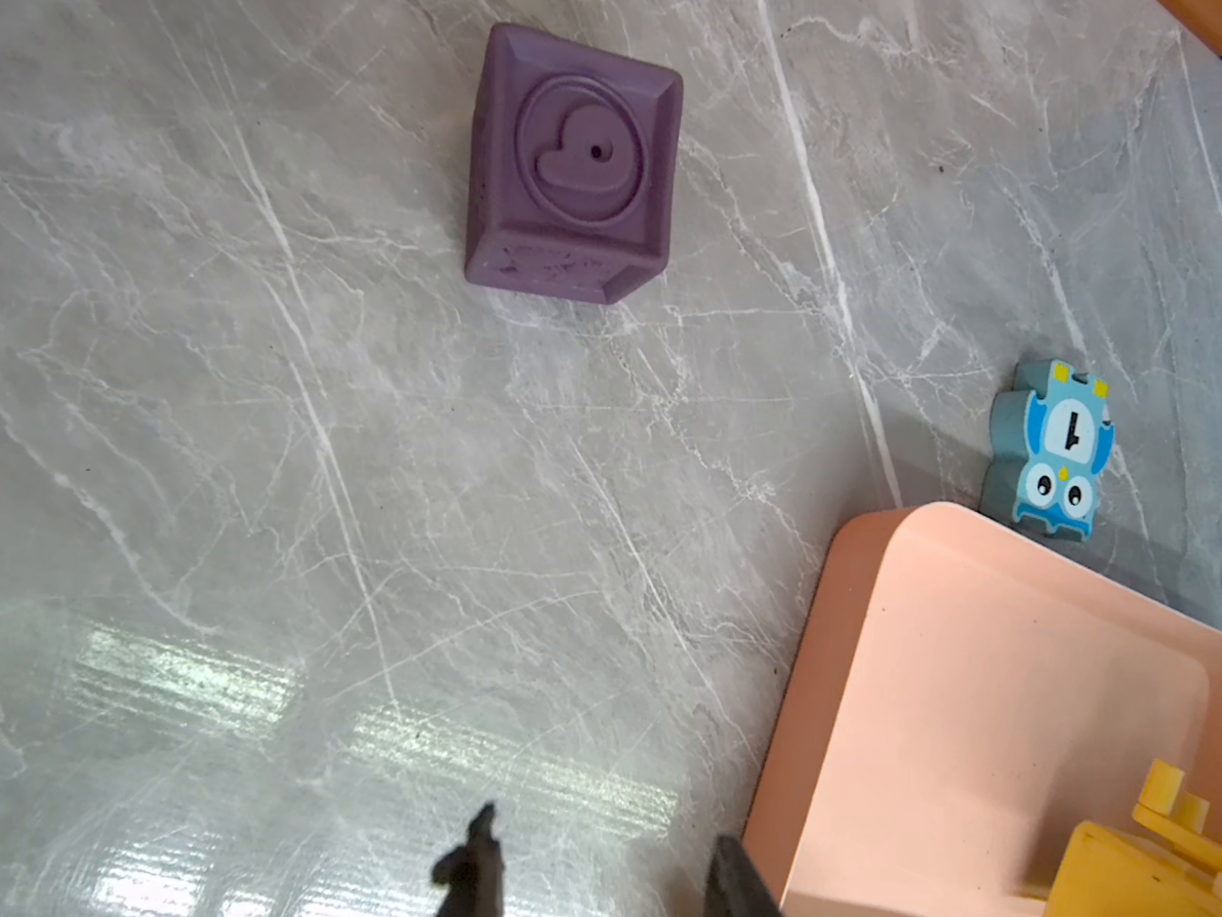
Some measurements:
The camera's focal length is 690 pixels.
If the small blue cartoon-faced toy at (x=1047, y=421) were nudged slightly leftward in the image, would it get farther sideways from the dark purple cube at (x=575, y=129)?
(1) no (2) yes
-> 1
Compared with panning right, does panning the camera left carry less or more chance of the seemingly pink tray at (x=992, y=693) blocking the middle of the view?
(1) less (2) more
-> 1
Were the two exactly the same model, which would appear tinier in this gripper's view, the small blue cartoon-faced toy at (x=1047, y=421) or the dark purple cube at (x=575, y=129)?
(1) the small blue cartoon-faced toy (2) the dark purple cube
-> 1
Moving straight from the camera at a steady speed, which of the small blue cartoon-faced toy at (x=1047, y=421) or the dark purple cube at (x=575, y=129) would be reached sooner?
(1) the small blue cartoon-faced toy (2) the dark purple cube
-> 2
After a 90-degree counterclockwise rotation of the image, is the small blue cartoon-faced toy at (x=1047, y=421) positioned below or above the dark purple cube at (x=575, y=129)?
(1) above (2) below
-> 1
